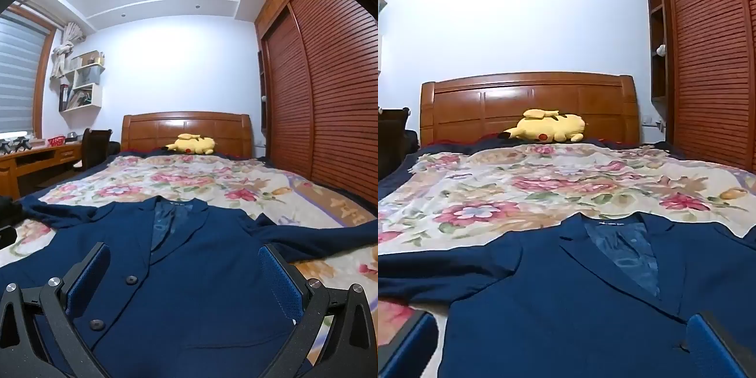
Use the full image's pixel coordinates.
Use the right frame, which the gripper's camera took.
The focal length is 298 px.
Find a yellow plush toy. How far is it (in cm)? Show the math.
Location: (547, 127)
Opposite edges: (517, 123), (584, 130)
Apparent size = √((584 - 517)² + (130 - 123)²) = 67 px
Actual size ≈ 40.0 cm
Distance from the camera = focal length × actual size / apparent size = 298 × 40.0 / 67 = 177.9 cm
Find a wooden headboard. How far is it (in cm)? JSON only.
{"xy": [528, 100], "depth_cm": 180.8}
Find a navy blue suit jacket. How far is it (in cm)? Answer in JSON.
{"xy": [567, 341], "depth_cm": 27.8}
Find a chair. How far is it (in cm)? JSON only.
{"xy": [383, 143], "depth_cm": 117.1}
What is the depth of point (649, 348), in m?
0.264
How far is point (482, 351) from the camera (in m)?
0.266
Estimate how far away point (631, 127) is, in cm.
196.5
